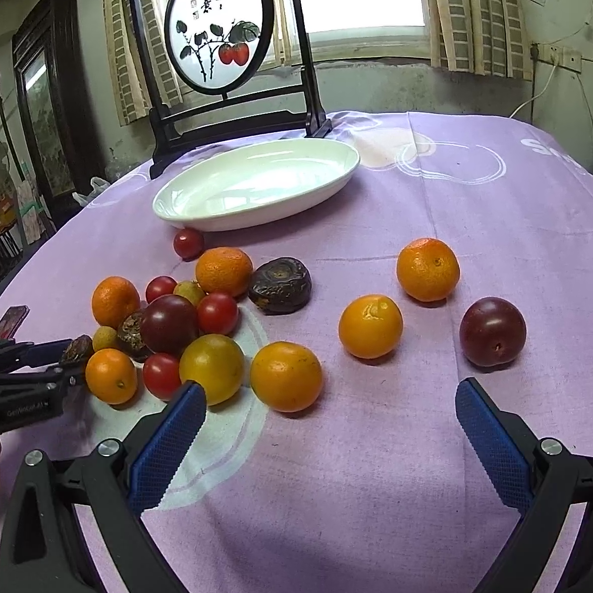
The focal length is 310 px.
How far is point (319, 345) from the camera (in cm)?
18.9
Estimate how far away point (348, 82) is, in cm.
94.0
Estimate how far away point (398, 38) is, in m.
0.787
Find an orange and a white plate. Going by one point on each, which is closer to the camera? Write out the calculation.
Orange: pixel (284, 373), depth ~ 14.2 cm
White plate: pixel (256, 183), depth ~ 38.1 cm
Compare the depths: 14.2 < 38.1
Closer to the camera: orange
